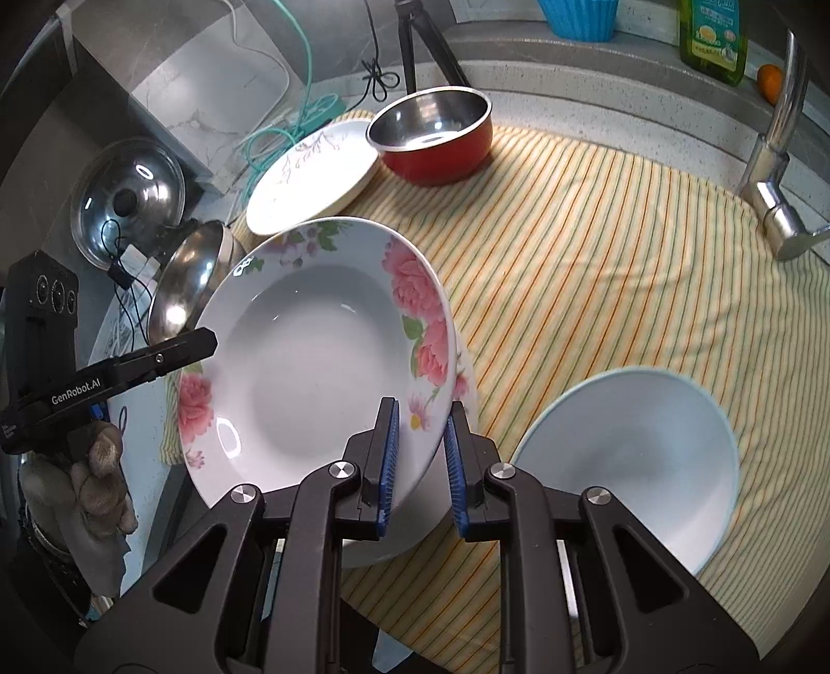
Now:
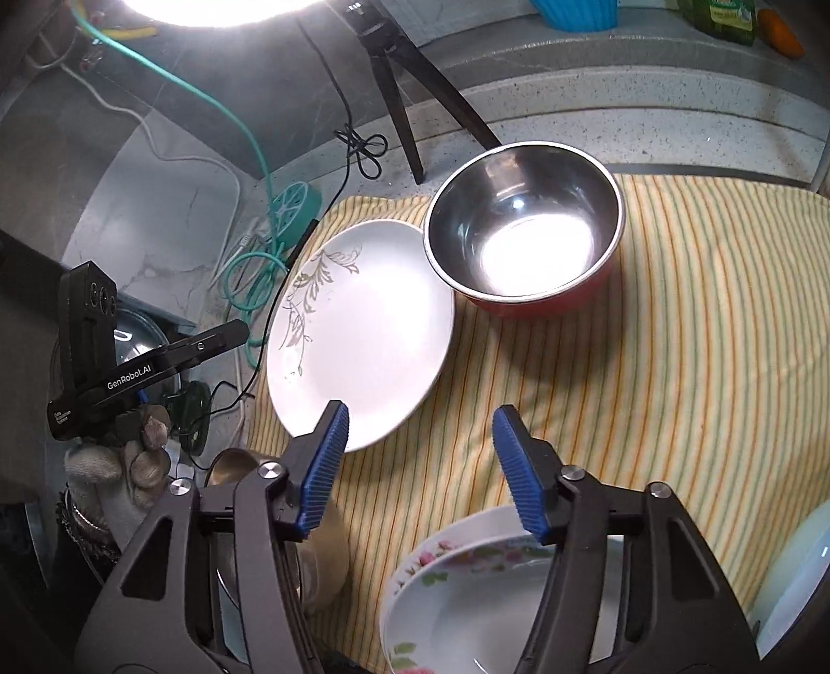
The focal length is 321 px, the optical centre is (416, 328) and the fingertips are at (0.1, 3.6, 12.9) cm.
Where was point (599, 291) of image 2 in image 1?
[469, 181]
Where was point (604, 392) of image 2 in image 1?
[440, 233]
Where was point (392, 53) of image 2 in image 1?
[412, 21]
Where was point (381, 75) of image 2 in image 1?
[402, 34]
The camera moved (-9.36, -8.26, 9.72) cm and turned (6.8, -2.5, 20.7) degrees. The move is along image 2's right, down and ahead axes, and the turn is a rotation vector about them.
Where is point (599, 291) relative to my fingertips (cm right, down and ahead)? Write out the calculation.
Same point in image 1: (469, 181)
Lens distortion: too large to triangulate
Depth ≈ 16.7 cm
Right of the camera ≈ 10.8 cm
Down from the camera ≈ -2.2 cm
Offset = (right, down, depth) - fingertips = (10.8, -2.2, 16.7) - (0.1, 3.6, 12.9) = (10.7, -5.8, 3.8) cm
Between the fingers? no
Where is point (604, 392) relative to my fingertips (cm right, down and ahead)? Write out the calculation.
Same point in image 1: (440, 233)
Lens distortion: too large to triangulate
Depth ≈ 14.8 cm
Right of the camera ≈ 10.1 cm
Down from the camera ≈ 3.4 cm
Offset = (right, down, depth) - fingertips = (10.1, 3.4, 14.8) - (0.1, 3.6, 12.9) = (10.0, -0.2, 1.9) cm
Between the fingers? no
